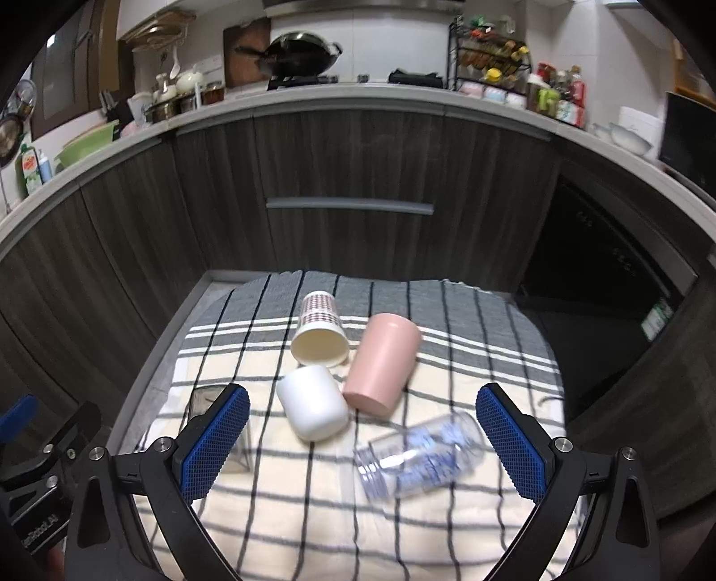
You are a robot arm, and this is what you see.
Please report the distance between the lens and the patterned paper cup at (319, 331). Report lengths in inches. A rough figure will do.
13 in.
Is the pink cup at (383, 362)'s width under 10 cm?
Yep.
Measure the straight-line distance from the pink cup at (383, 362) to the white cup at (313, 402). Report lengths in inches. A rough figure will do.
3 in.
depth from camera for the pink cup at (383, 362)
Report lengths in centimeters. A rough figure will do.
30 cm.
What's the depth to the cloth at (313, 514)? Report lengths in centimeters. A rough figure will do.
22 cm.
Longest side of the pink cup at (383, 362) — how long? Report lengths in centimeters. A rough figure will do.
12 cm.
